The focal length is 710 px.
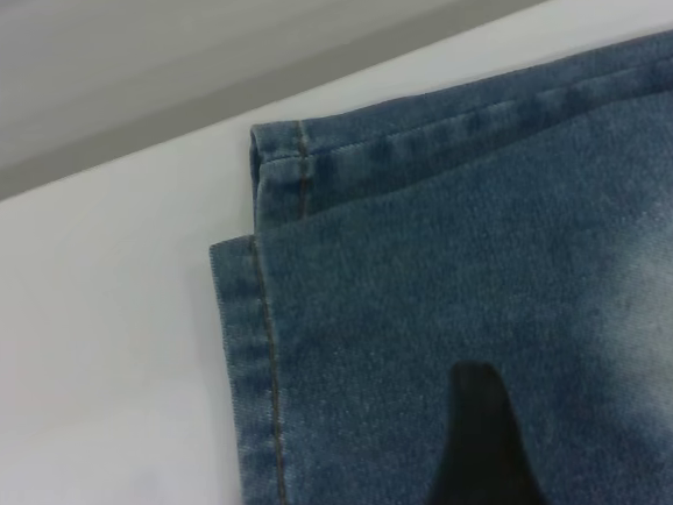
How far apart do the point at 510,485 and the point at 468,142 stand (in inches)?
7.97

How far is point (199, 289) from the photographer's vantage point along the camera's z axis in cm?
26.8

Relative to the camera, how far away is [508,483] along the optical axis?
87mm

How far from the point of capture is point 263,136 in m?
0.279

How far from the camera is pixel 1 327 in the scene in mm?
270

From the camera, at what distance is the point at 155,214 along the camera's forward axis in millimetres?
278

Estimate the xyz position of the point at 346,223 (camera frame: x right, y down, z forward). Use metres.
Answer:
(0.004, -0.010, 0.261)

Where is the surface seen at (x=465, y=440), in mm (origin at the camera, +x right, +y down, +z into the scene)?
(18, 26, 97)

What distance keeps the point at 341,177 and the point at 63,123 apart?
118 mm

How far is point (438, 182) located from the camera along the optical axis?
0.861 feet

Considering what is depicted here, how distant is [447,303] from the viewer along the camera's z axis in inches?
9.94

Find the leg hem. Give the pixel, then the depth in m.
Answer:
(263, 353), 0.255 m

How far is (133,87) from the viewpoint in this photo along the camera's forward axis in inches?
11.88

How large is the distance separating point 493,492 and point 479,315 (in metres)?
0.168

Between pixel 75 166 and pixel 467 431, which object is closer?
pixel 467 431

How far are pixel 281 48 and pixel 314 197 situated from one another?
0.070 meters
